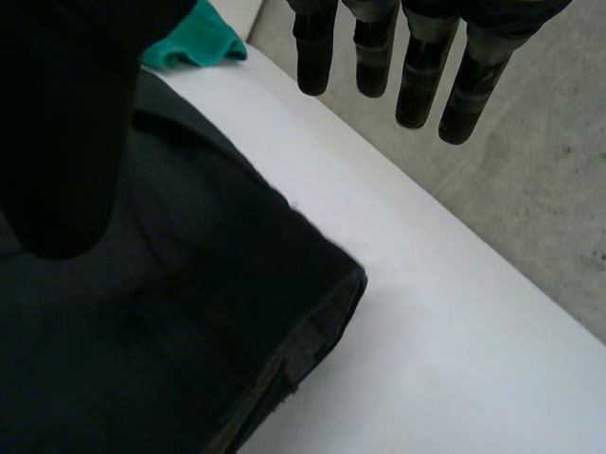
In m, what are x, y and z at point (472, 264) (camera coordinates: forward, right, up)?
(0.416, 0.193, -0.045)

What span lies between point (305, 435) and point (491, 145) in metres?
0.49

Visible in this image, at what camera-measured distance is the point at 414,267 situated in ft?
1.07

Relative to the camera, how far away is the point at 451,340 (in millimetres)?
262

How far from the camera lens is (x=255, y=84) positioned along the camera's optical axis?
21.86 inches

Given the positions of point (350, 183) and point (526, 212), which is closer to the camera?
point (350, 183)

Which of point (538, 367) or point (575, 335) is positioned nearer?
point (538, 367)

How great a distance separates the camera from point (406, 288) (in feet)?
0.95

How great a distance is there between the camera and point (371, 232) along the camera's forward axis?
34.0 cm

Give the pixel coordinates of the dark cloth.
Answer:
(171, 331)

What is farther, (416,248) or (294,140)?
(294,140)

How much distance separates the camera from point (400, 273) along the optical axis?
0.992 ft

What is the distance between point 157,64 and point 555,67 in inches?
18.71

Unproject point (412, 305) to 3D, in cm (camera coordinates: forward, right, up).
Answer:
(27.3, 8.3, -6.0)

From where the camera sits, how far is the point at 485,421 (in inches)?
8.39

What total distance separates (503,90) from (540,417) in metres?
0.42

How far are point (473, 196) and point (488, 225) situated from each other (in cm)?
4.6

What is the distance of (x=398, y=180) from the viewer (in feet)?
1.79
